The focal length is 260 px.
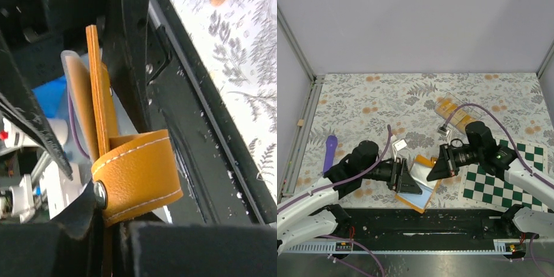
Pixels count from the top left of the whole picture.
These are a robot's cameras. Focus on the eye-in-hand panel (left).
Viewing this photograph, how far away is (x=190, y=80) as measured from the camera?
0.382m

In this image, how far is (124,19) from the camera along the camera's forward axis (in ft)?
0.498

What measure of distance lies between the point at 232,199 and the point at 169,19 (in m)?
0.285

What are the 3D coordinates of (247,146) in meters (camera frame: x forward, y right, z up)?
(0.312, 0.123, -0.009)

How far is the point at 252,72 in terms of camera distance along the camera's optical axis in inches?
12.26

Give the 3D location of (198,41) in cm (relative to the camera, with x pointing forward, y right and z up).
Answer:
(37.3, 8.2, 13.4)

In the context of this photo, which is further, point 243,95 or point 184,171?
point 184,171

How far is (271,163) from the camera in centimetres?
29.0

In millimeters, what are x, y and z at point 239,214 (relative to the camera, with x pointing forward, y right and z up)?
(316, 116, -89)

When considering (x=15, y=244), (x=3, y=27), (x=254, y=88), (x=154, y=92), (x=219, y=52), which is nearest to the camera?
(x=15, y=244)

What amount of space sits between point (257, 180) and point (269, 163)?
0.078 feet

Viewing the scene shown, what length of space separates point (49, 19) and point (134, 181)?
0.114m

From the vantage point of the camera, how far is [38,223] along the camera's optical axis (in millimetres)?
32

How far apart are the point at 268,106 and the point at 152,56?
213mm

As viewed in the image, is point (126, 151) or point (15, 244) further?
point (126, 151)

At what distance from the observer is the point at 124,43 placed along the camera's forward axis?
6.31 inches

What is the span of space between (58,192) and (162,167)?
562mm

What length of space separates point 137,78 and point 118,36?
3.0 centimetres

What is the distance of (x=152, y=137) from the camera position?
3.89 inches

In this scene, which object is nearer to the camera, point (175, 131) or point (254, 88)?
point (254, 88)

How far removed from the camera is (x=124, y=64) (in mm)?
171

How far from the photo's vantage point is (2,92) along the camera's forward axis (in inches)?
5.22

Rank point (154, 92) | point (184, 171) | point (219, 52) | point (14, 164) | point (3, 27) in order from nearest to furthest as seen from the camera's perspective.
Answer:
1. point (3, 27)
2. point (219, 52)
3. point (184, 171)
4. point (154, 92)
5. point (14, 164)
